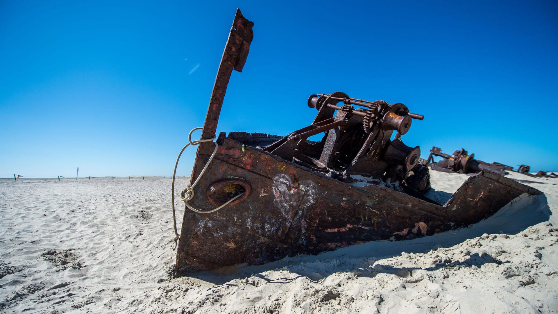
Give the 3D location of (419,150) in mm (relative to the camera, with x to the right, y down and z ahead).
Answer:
(2062, -91, 3619)

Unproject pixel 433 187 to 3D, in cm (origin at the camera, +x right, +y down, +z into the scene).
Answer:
(469, 94, 751)

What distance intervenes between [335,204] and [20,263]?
384cm

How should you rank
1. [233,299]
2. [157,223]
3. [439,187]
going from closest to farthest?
[233,299]
[157,223]
[439,187]

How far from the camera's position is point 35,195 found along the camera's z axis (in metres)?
8.88

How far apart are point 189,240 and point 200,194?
538mm

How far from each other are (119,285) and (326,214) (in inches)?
93.2

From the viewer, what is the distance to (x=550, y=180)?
33.2ft

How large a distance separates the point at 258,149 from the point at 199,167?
0.62m

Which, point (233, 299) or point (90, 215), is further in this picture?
point (90, 215)

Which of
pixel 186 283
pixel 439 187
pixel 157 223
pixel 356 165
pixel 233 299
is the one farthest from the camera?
pixel 439 187

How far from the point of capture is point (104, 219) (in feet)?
17.8

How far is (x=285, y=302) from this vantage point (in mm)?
2035

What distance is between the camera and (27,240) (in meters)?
3.84

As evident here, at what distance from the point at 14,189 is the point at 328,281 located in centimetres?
1472

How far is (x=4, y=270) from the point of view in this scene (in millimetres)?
2760

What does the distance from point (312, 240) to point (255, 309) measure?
1.06m

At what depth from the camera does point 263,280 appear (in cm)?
242

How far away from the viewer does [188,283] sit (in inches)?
100

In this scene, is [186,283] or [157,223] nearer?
[186,283]

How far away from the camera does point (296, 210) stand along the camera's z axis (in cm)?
272

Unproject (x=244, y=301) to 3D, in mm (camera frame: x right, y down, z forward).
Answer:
(-293, 1220, 2082)

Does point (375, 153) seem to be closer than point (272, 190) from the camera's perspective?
No
